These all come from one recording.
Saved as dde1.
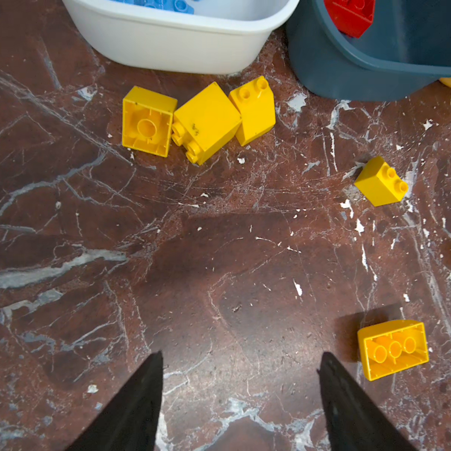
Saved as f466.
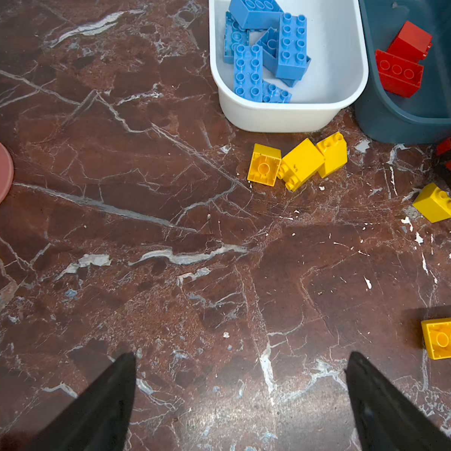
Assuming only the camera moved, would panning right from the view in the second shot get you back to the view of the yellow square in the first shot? yes
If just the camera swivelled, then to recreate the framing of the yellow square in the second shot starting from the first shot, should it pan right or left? left
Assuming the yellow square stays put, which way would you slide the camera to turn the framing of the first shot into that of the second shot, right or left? left
